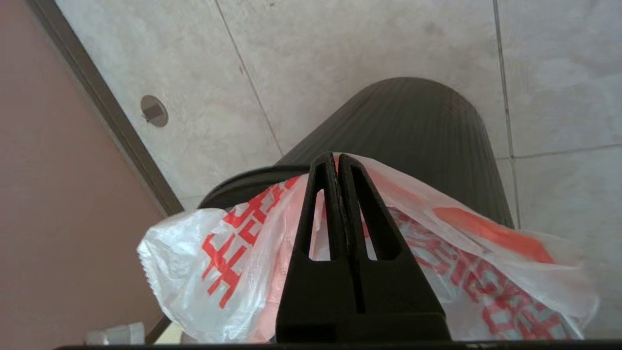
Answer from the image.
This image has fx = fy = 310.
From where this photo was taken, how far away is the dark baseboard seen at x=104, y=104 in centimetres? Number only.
56.7
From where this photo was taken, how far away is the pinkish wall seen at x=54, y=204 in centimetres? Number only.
48.5
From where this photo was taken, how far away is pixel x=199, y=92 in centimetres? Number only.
49.9
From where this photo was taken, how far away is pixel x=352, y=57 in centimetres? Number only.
37.4
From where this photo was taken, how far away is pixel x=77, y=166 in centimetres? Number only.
52.1
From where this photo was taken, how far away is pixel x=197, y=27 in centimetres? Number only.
44.7
